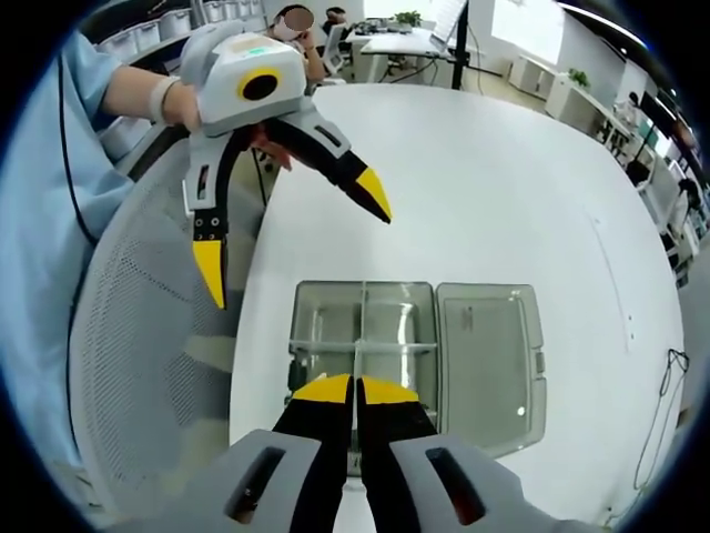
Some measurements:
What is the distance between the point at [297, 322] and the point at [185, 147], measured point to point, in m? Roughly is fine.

0.23 metres

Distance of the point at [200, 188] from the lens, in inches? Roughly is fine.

5 inches

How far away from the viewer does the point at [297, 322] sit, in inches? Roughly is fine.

7 inches

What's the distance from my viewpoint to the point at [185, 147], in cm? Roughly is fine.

18 centimetres

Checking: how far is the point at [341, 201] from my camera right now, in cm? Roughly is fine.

29 centimetres

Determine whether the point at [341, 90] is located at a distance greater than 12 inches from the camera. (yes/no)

yes

